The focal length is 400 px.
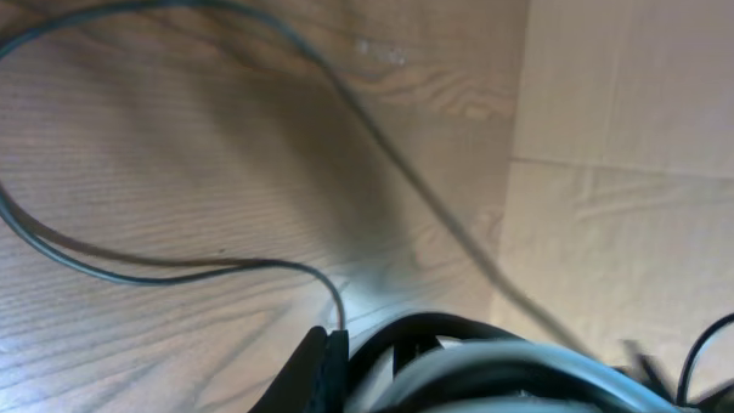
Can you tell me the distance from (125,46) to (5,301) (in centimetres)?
13.4

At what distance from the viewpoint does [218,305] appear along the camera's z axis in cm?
27.6

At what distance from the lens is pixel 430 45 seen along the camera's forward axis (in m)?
0.465

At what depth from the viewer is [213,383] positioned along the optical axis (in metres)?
0.282

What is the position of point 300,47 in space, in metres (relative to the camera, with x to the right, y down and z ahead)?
(-0.050, -0.120, 0.300)

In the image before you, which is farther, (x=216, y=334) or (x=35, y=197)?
(x=216, y=334)

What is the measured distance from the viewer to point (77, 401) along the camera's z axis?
0.691 feet

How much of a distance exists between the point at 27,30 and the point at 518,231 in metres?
0.806

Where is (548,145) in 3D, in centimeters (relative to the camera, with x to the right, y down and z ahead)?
(35.6, -12.0, 76.6)

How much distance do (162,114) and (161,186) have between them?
0.041 meters

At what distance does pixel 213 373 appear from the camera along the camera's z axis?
11.05 inches

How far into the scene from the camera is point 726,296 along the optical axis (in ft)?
2.104

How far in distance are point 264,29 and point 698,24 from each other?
71.8 cm

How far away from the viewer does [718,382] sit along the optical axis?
0.662 m

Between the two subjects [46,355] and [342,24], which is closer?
[46,355]

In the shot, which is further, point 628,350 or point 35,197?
point 628,350

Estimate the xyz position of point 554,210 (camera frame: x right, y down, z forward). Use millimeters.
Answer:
(372, 9, 774)

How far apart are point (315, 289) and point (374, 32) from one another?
247mm

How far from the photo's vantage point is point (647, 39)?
0.661m

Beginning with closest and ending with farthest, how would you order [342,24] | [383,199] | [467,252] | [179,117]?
[179,117] → [342,24] → [383,199] → [467,252]

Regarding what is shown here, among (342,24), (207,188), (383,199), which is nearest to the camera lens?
(207,188)

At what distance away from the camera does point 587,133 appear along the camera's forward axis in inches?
28.57

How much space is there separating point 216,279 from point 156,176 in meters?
0.083
